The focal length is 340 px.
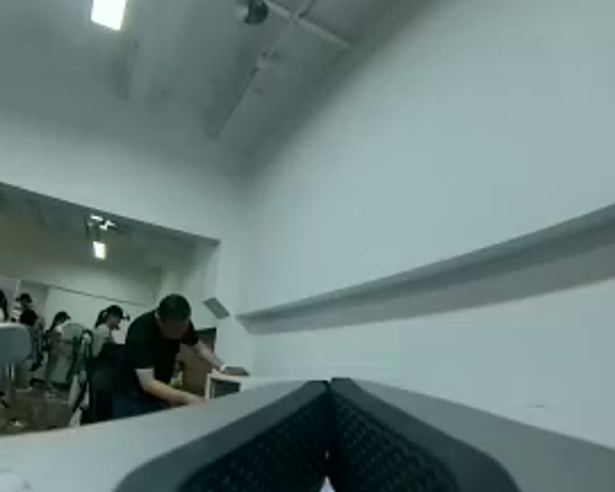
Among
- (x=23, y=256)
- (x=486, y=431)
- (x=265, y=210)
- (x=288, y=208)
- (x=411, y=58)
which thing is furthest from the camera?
(x=23, y=256)

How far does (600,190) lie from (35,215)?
6820 mm

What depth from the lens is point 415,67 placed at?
142.2 cm

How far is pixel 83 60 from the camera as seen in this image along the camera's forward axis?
258.0cm

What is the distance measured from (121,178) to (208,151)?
0.84 meters

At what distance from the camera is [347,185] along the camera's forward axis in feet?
5.67

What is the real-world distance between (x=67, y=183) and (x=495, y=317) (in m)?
2.96

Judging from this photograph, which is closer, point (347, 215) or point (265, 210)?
point (347, 215)

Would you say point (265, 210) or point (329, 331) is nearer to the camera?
point (329, 331)

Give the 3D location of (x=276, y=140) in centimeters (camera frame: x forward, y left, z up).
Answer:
(282.5, 26.8, 89.7)

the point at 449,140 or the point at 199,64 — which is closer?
the point at 449,140

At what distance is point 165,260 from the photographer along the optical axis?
5.53 m

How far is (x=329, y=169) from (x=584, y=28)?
4.623 ft

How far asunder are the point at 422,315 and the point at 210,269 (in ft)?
7.06

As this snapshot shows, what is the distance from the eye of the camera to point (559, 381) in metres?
0.82

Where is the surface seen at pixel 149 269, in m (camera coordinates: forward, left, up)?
(5.770, 2.756, -0.447)

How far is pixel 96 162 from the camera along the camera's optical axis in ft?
8.42

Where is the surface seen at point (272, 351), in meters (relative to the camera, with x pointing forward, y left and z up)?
(2.399, 0.251, -0.749)

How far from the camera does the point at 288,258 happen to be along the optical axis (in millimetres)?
2141

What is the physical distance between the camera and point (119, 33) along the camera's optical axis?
231.0cm

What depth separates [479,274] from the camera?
1.14 meters

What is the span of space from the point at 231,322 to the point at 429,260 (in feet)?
6.68

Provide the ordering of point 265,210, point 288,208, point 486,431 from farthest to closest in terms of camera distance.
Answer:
point 265,210
point 288,208
point 486,431
